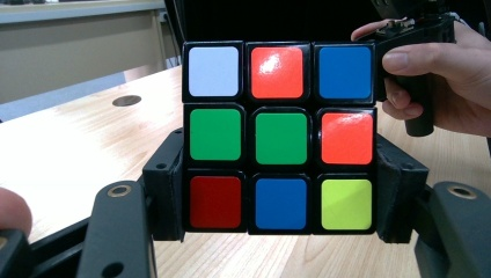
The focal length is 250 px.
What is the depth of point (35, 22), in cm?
123.9
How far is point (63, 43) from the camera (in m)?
1.364
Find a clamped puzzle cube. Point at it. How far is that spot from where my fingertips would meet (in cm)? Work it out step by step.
Where the fingertips would meet: at (267, 143), depth ≈ 11.2 cm
Clamped puzzle cube: at (280, 163), depth ≈ 7.6 cm
Ahead = object depth - fingertip depth = 7.6 - 11.2 = -3.6 cm
Right of the fingertips ≈ 0.1 cm
Down from the fingertips ≈ 0.6 cm
Total distance = √(ahead² + right² + down²) = √((-3.6)² + 0.1² + 0.6²) = 3.7 cm
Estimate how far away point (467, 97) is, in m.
0.205
